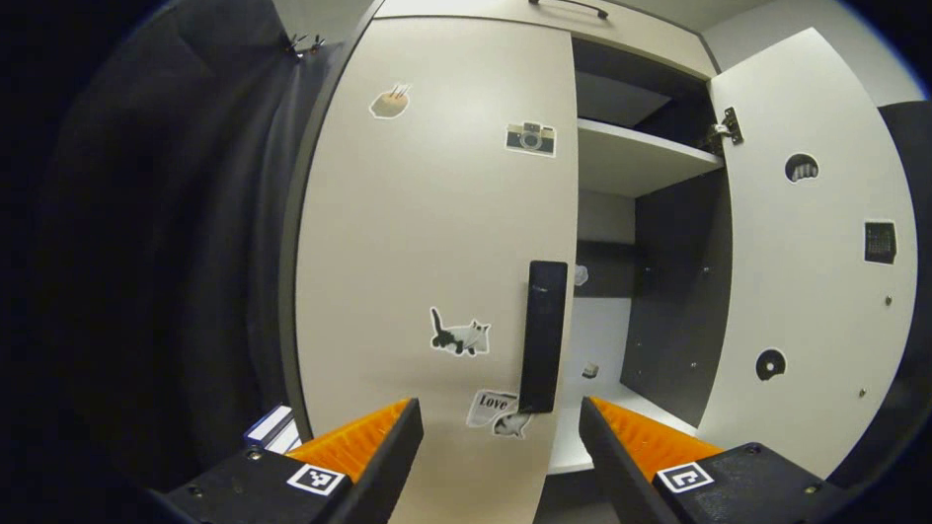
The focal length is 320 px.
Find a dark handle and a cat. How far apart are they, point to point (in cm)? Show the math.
Dark handle: pixel (546, 274), depth ≈ 22.6 cm
Cat: pixel (463, 340), depth ≈ 25.2 cm
Gap across the image ≈ 9.0 cm
Depth gap = 25.2 − 22.6 = 2.6 cm
Distance = √(gap across the image² + depth gap²) = √(9.0² + 2.6²) = 9.4 cm
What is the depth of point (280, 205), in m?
0.607
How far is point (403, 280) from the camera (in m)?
0.244
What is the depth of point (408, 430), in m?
0.119
